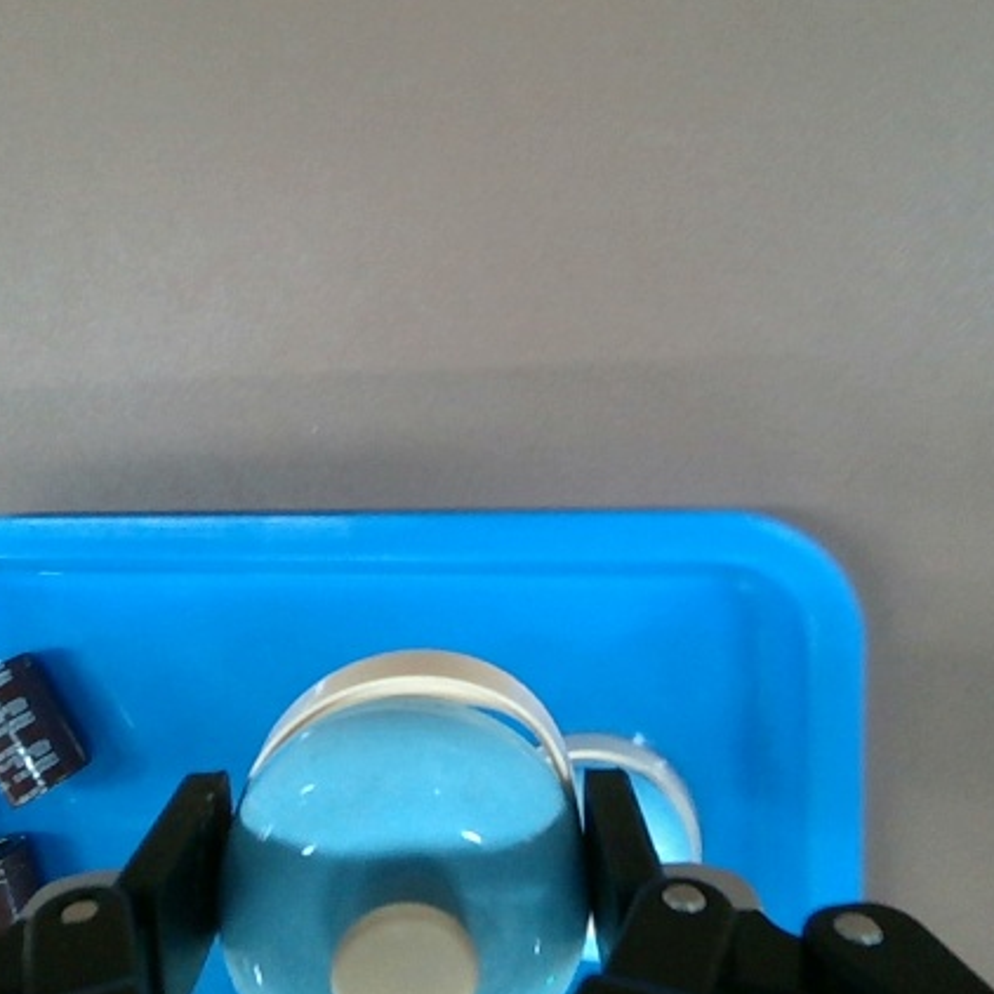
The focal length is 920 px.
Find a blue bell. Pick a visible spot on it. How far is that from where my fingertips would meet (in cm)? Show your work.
Where the fingertips would meet: at (404, 809), depth ≈ 16.4 cm
Blue bell: at (408, 849), depth ≈ 12.3 cm
Ahead = object depth − fingertip depth = 12.3 − 16.4 = -4.1 cm
Right of the fingertips ≈ 0.3 cm
Down from the fingertips ≈ -0.9 cm
Straight-line distance = √(ahead² + right² + down²) = √((-4.1)² + 0.3² + (-0.9)²) = 4.2 cm
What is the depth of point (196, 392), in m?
0.310
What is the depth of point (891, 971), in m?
0.097
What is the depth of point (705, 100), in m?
0.266
